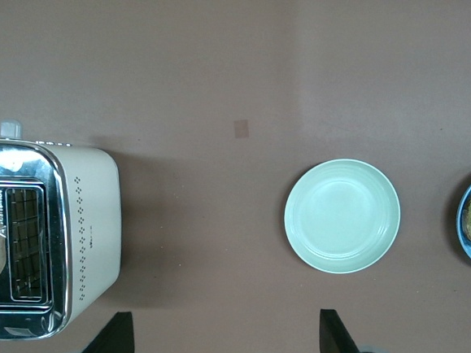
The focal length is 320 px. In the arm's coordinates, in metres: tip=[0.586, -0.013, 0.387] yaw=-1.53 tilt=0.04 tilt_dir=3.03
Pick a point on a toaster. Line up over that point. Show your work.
Toaster: pixel (53, 199)
Spot straight below the gripper: (244, 205)
Gap right in the image ≈ -0.221 m
Gap up in the image ≈ 0.039 m
Image right, in the arm's axes = (cos(yaw), sin(yaw)) = (cos(-1.53), sin(-1.53)) = (0.041, -0.999)
Image up, in the arm's axes = (-sin(yaw), cos(yaw)) = (0.999, 0.041)
Move = gap right × image right + gap up × image up = -0.221 × (0.041, -0.999) + 0.039 × (0.999, 0.041) = (0.030, 0.222) m
Target = tip + move = (0.586, -0.013) + (0.030, 0.222) = (0.616, 0.209) m
Length of the move = √(0.030² + 0.222²) = 0.224 m
Lined up before the move (within 0.02 m)? 0.224 ≥ 0.02, so no
